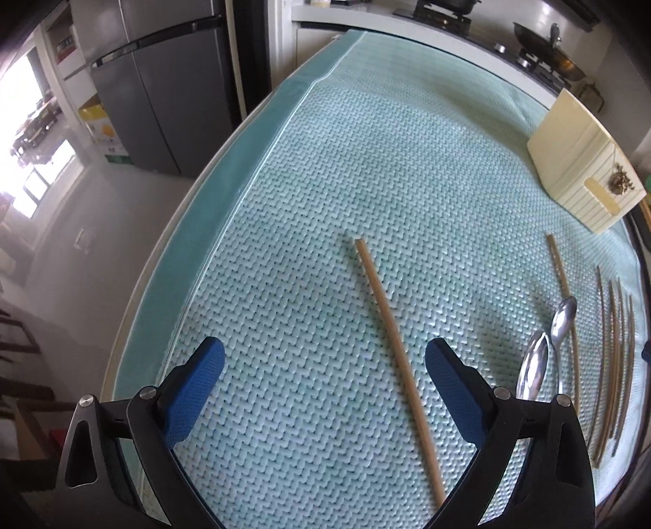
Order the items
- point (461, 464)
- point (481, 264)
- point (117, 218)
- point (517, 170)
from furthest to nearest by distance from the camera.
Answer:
point (117, 218) → point (517, 170) → point (481, 264) → point (461, 464)

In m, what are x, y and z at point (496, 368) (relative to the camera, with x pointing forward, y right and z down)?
(0.134, 0.120, 0.068)

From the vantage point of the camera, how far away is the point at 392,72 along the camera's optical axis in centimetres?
29.2

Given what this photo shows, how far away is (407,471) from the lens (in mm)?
106

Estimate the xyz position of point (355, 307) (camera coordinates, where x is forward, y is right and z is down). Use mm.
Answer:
(147, 19, 22)

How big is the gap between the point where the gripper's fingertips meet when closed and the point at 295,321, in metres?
0.020

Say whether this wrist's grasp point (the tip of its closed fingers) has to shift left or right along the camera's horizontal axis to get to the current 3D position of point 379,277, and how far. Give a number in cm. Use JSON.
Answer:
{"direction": "right", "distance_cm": 3.5}

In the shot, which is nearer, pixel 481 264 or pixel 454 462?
pixel 454 462

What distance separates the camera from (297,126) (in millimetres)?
208

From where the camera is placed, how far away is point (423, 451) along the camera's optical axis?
0.366 ft

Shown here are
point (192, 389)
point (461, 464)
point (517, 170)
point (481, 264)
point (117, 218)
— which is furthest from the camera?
point (117, 218)

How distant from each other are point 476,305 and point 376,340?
0.260ft

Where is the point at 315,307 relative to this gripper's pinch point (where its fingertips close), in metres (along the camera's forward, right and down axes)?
(0.015, -0.004, -0.013)

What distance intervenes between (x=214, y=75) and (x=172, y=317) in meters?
0.805

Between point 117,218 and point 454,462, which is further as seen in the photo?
point 117,218

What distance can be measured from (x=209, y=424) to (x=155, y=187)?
1.432 metres

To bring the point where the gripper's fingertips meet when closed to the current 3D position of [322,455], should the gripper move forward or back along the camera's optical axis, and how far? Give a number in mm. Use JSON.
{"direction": "back", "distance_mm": 20}

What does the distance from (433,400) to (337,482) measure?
7.4 cm

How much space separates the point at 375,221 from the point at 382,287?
0.159 ft

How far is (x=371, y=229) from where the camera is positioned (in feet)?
0.555

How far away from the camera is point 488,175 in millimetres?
209

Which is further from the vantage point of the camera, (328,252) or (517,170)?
(517,170)

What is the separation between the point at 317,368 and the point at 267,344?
3.1cm

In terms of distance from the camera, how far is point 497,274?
0.533 feet

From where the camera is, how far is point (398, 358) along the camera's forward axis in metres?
0.134

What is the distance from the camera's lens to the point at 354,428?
119mm

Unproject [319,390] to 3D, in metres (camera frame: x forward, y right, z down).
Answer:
(0.126, -0.002, 0.066)
